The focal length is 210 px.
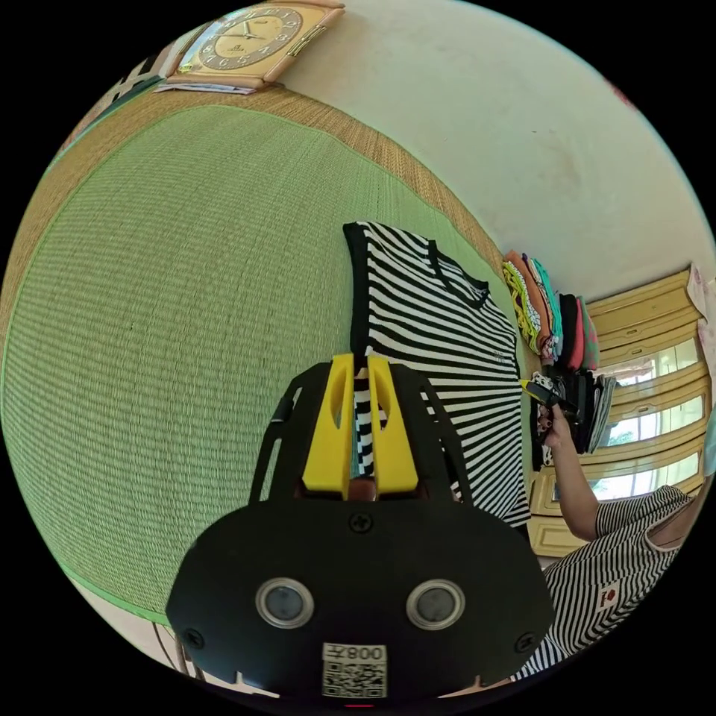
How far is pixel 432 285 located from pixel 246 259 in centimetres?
24.4

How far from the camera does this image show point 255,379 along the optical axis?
0.139 metres

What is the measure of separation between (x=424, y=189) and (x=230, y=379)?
54.7 centimetres

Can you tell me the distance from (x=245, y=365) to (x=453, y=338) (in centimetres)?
27.0

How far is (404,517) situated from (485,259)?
2.251ft

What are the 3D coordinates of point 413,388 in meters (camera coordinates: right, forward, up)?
(0.024, 0.098, -0.011)

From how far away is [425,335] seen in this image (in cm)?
25.1

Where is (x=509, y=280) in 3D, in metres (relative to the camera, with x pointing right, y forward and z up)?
(0.537, 0.621, 0.309)

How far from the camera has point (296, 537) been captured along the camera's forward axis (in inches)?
1.67

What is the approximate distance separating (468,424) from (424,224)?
348 mm

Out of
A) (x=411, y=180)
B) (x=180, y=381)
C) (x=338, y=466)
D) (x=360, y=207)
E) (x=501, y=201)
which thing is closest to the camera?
(x=338, y=466)

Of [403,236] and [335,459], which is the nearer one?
[335,459]

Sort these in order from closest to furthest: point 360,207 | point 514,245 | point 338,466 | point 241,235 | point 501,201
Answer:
point 338,466 < point 241,235 < point 360,207 < point 501,201 < point 514,245

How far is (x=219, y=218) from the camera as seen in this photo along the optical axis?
13.1cm

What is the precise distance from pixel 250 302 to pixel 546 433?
2.688 ft

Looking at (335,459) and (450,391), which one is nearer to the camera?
(335,459)

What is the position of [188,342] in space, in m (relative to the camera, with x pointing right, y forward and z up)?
(-0.120, 0.113, 0.015)

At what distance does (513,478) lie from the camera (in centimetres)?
36.4

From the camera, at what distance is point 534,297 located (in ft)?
1.854

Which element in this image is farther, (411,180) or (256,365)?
(411,180)

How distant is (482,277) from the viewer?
44.9 centimetres

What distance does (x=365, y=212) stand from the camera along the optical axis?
23.8 cm

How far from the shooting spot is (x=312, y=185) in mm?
193
